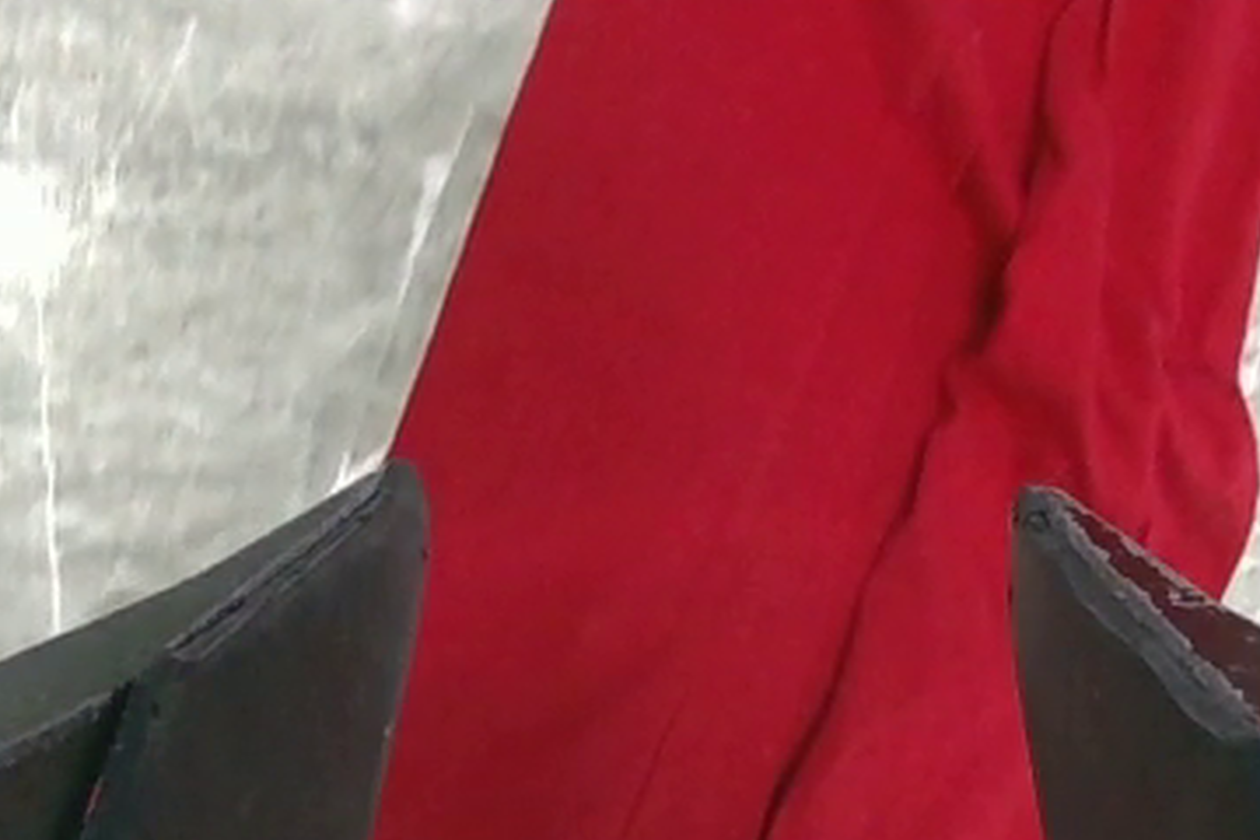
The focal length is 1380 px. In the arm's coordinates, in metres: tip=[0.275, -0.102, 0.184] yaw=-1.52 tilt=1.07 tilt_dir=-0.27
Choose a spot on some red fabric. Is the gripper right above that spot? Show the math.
Red fabric: at (869, 225)
Where the gripper would land: (341, 494)
Offset right in the picture ≈ 0.133 m
Offset up in the picture ≈ 0.072 m
Picture right, in the arm's axes = (cos(yaw), sin(yaw)) = (cos(-1.52), sin(-1.52)) = (0.051, -0.999)
Picture up, in the arm's axes = (-sin(yaw), cos(yaw)) = (0.999, 0.051)
Move = offset right × picture right + offset up × picture up = 0.133 × (0.051, -0.999) + 0.072 × (0.999, 0.051) = (0.079, -0.129) m
New position = tip + move = (0.275, -0.102) + (0.079, -0.129) = (0.354, -0.231) m
Distance to move = √(0.079² + (-0.129)²) = 0.151 m
Lined up (within 0.02 m)? 0.151 ≥ 0.02, so no
